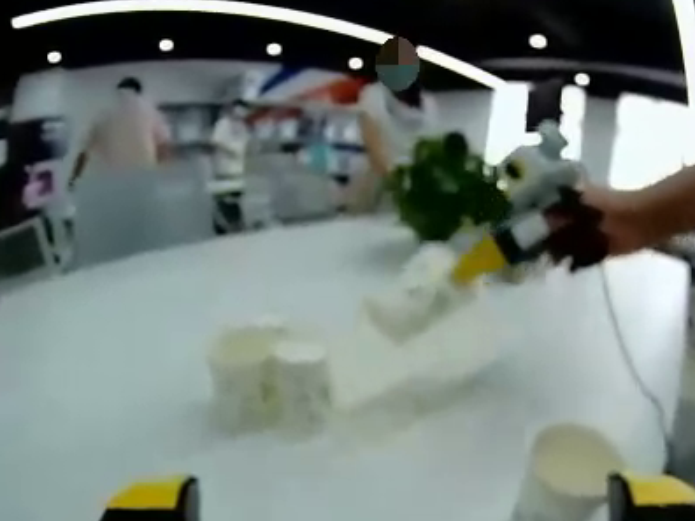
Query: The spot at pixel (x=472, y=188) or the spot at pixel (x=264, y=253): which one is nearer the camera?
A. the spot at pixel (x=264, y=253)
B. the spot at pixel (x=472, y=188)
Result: B. the spot at pixel (x=472, y=188)
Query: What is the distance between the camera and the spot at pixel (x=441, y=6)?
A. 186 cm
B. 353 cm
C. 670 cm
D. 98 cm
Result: B. 353 cm
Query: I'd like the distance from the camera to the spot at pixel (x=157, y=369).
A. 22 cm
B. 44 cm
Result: B. 44 cm
